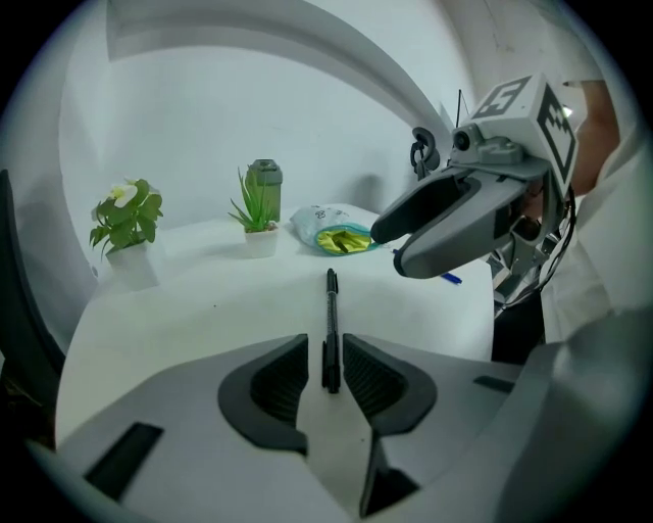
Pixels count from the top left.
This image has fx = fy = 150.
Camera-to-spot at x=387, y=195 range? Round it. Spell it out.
ninety-nine centimetres
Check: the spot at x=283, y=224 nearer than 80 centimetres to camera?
yes
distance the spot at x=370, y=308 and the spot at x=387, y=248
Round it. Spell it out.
eighteen centimetres
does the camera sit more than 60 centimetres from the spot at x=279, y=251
no
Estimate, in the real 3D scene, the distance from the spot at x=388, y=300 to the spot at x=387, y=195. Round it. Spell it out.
one hundred one centimetres
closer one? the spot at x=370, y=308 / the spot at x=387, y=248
the spot at x=370, y=308
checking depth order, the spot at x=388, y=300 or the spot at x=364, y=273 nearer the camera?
the spot at x=388, y=300
